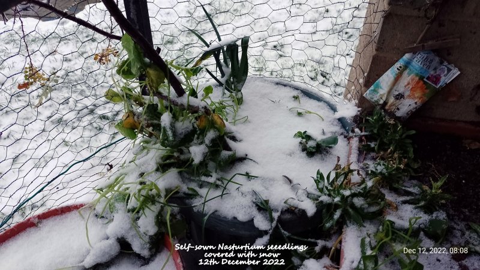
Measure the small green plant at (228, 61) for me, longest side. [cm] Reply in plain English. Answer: 18.1 centimetres or so.
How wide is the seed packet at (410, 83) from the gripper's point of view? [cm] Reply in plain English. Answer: Just about 9.5 centimetres.
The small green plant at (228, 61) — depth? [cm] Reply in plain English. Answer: That's 83.3 centimetres.
